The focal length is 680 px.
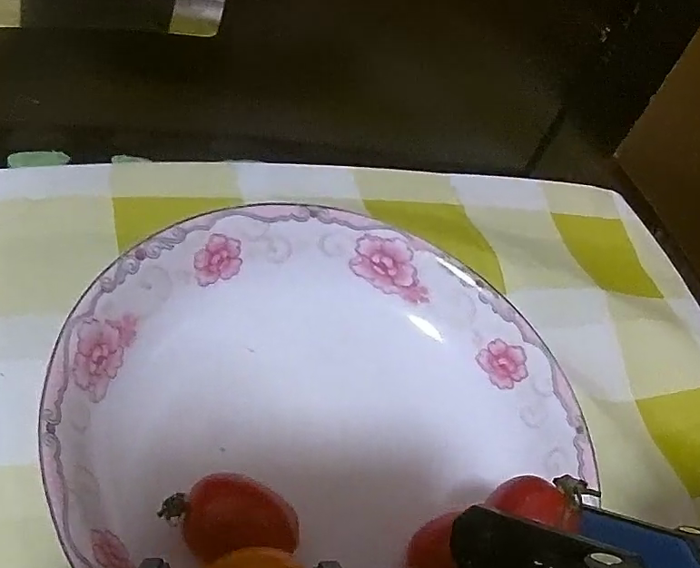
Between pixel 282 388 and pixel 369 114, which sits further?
pixel 369 114

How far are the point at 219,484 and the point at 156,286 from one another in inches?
2.89

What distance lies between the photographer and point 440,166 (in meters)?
0.34

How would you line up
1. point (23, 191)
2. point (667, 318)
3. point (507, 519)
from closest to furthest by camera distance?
1. point (507, 519)
2. point (23, 191)
3. point (667, 318)

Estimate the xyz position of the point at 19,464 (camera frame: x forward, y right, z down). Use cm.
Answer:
(18.6, -10.2, 5.3)

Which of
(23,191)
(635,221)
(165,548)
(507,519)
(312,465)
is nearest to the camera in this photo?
(507,519)

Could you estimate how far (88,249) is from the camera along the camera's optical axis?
246mm

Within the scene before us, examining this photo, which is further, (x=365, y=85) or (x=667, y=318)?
(x=667, y=318)

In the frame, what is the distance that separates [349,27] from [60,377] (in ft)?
0.60

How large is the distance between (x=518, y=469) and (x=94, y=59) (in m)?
0.23

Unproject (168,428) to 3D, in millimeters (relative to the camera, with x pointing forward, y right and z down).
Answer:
(204, -57, 45)

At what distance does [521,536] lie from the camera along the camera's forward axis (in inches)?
5.93

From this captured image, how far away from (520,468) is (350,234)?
10.7 centimetres

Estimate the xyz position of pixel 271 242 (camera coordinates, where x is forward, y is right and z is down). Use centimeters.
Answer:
(24.8, -2.8, -1.5)

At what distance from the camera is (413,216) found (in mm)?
316

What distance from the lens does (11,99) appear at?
9.76 inches

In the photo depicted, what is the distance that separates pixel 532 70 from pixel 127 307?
218 mm

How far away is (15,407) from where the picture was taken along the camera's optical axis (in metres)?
0.20

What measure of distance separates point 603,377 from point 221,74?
21.4cm

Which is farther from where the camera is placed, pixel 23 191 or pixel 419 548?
pixel 23 191

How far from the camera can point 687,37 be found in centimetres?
30.4

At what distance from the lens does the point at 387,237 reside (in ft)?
0.86

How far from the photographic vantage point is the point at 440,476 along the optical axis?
0.23 m
